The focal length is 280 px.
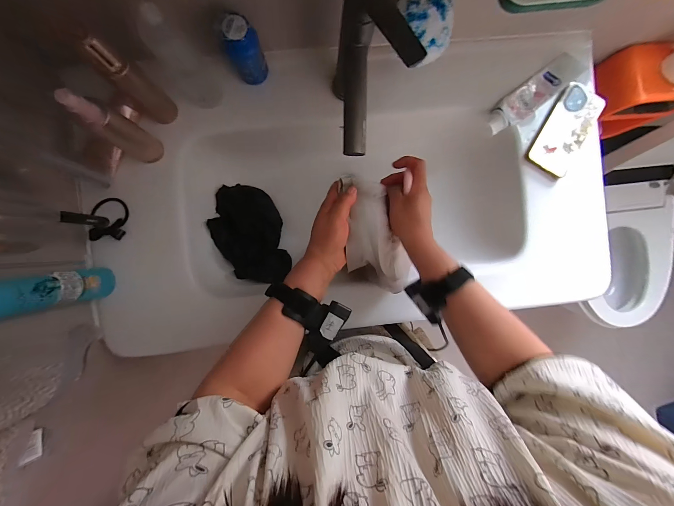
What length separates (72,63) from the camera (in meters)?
0.407

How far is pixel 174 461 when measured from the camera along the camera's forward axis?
208mm

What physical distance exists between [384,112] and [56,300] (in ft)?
1.916

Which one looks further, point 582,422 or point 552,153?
point 552,153

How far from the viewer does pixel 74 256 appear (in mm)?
453

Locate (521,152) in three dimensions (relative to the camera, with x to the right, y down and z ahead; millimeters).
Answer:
(330, -179, 510)

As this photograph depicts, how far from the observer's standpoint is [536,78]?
0.502m

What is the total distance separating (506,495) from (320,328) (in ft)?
0.759

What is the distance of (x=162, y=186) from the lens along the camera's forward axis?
1.616 feet

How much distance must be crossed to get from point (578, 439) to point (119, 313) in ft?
2.004

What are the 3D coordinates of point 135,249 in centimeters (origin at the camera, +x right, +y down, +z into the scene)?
(-35.3, -0.6, 49.8)

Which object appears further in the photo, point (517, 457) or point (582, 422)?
point (582, 422)

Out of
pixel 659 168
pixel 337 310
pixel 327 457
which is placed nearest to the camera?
pixel 327 457

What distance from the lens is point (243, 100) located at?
1.658 ft

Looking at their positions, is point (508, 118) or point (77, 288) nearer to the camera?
point (77, 288)

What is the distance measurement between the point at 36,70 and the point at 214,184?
0.853ft

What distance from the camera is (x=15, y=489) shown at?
11.05 inches

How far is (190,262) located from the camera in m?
0.497

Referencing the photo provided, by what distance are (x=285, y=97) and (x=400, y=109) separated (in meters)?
0.214

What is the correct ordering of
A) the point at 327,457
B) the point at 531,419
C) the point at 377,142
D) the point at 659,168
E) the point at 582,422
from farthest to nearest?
the point at 659,168
the point at 377,142
the point at 531,419
the point at 582,422
the point at 327,457

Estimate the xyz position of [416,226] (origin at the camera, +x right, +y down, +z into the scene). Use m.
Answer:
(0.107, -0.035, 0.382)

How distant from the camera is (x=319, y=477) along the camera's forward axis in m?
0.179

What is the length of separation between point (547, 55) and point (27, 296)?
0.842 m
